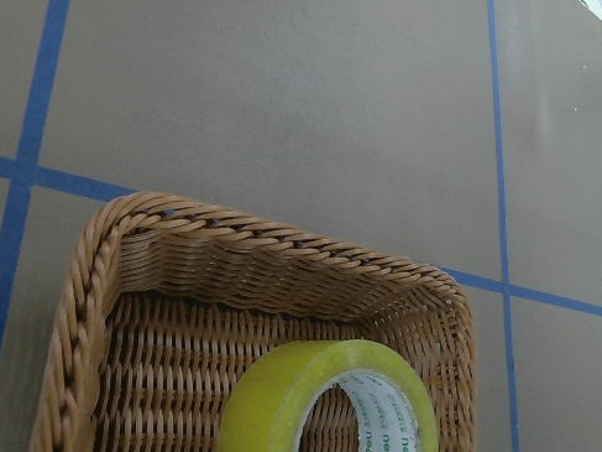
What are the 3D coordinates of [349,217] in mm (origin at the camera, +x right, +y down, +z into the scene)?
(34, -6, 410)

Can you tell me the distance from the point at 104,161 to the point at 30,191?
42mm

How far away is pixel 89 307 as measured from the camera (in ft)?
0.719

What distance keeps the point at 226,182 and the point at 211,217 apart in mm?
97

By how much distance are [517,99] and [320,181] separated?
295mm

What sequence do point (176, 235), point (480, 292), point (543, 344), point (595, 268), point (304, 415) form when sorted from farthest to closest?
point (595, 268) → point (543, 344) → point (480, 292) → point (304, 415) → point (176, 235)

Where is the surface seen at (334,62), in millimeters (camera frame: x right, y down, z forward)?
(25, -123, 430)

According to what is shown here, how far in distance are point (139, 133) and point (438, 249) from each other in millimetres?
257

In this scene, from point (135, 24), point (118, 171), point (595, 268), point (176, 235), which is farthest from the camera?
point (595, 268)

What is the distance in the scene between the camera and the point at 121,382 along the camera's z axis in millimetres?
272

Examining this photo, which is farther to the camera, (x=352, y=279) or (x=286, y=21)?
(x=286, y=21)

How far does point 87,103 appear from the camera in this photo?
12.03 inches

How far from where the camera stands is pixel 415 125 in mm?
476

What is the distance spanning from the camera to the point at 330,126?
41.5 centimetres

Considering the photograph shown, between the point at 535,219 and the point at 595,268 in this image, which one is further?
the point at 595,268

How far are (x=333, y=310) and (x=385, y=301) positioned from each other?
3.2 centimetres

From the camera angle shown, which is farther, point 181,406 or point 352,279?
point 352,279

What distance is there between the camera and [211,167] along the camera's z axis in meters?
0.346

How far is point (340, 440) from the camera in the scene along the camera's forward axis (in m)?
0.346

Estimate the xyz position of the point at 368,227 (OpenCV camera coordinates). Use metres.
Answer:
(0.050, 0.001, 0.420)

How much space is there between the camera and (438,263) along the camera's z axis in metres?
0.460

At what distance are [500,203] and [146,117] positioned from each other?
34.3 cm

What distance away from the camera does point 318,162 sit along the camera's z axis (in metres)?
0.401
